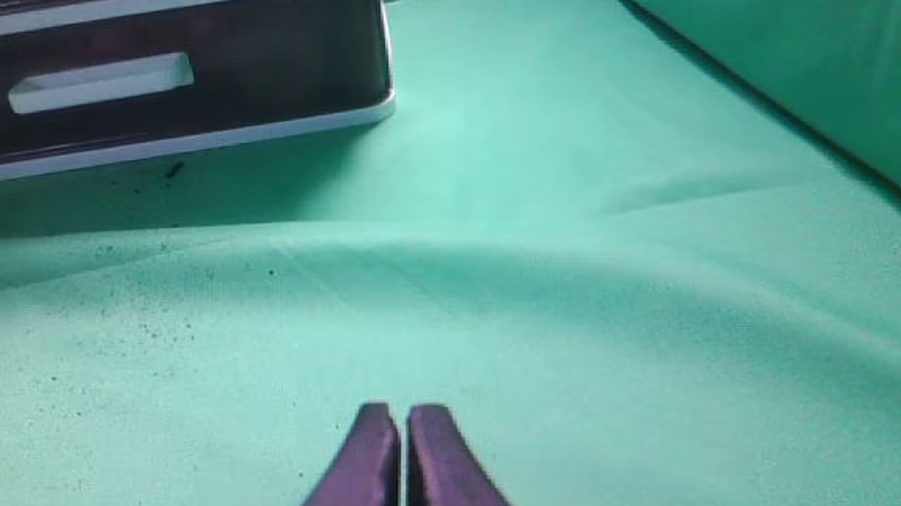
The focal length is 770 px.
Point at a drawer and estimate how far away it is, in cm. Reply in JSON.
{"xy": [238, 71], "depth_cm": 47.9}
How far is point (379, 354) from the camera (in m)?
0.337
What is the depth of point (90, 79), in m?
0.458
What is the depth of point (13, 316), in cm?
39.1
